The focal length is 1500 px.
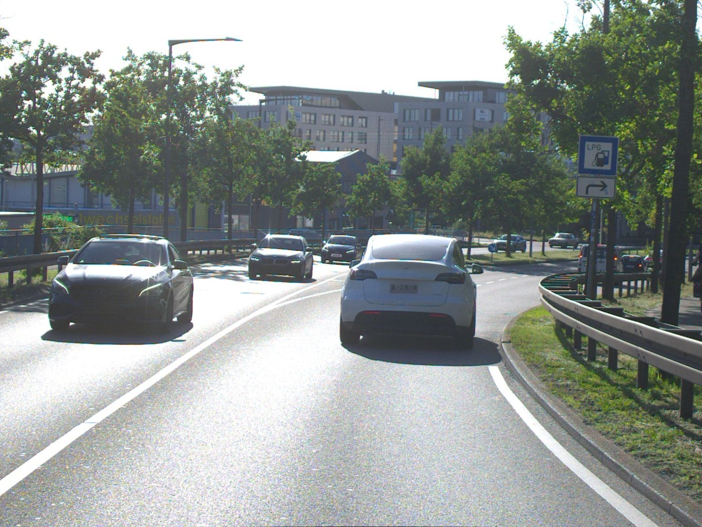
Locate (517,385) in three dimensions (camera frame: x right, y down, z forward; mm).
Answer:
(1792, 1309, 16218)

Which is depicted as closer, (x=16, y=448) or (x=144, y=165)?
(x=16, y=448)

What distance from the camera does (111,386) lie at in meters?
15.2

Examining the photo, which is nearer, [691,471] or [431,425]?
[691,471]

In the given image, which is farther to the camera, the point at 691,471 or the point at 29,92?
the point at 29,92

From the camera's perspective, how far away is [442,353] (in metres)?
20.8

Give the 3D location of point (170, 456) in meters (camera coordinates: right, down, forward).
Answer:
(-1.25, 1.33, 10.45)

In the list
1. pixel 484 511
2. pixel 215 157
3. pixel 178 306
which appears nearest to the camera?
pixel 484 511

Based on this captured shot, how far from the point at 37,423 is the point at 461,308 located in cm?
915

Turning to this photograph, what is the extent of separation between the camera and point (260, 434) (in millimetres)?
11779

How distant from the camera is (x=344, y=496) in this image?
29.1ft

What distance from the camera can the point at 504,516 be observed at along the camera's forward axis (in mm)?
8512

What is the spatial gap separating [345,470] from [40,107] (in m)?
30.8

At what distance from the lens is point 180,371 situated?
1685cm

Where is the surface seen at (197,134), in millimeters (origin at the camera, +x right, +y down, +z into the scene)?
(-6367, -5313, 62471)

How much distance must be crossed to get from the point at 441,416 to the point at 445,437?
143 centimetres

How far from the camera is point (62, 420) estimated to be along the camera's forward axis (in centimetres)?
1243

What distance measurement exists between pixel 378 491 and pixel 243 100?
56873 millimetres

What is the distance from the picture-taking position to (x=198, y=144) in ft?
205

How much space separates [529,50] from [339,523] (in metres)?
19.8

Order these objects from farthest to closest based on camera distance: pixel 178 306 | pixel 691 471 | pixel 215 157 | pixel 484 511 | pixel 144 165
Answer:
pixel 215 157, pixel 144 165, pixel 178 306, pixel 691 471, pixel 484 511

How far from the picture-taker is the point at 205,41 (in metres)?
57.2

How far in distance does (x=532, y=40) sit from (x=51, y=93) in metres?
16.9
